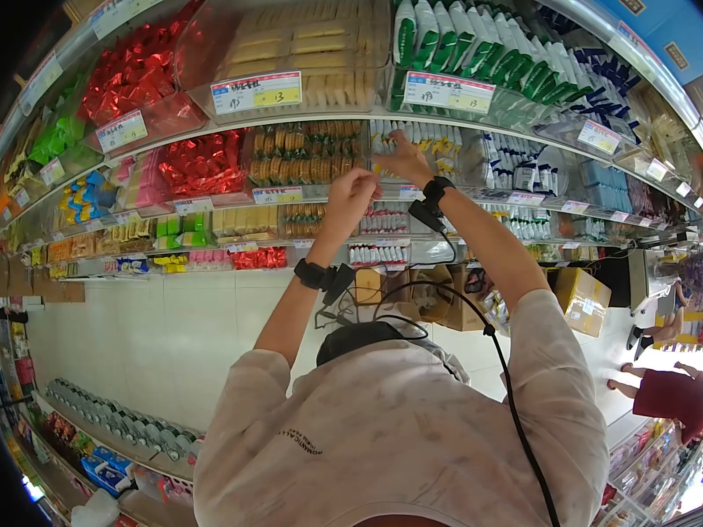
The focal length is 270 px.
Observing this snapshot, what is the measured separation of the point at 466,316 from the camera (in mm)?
1107

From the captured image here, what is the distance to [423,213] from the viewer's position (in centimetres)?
45.9

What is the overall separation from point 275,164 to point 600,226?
1.402m

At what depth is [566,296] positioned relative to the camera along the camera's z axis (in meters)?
1.035

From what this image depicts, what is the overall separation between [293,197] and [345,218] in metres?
0.189

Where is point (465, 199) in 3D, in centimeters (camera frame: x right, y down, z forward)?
(17.9, -10.3, 39.2)

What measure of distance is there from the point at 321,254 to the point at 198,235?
58.7 cm

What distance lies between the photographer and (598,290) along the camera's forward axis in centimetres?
102.6

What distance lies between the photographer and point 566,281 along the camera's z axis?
1.080 meters

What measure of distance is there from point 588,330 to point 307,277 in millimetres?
1543

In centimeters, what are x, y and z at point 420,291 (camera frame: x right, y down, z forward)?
(35.6, 14.8, 136.9)

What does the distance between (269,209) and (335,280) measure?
0.518 meters

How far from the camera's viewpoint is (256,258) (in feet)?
3.454

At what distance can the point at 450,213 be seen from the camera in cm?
41.1

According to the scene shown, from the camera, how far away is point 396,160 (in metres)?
0.478

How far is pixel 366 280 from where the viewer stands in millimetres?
1243

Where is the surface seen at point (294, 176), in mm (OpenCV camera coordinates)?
(-118, -175, 520)
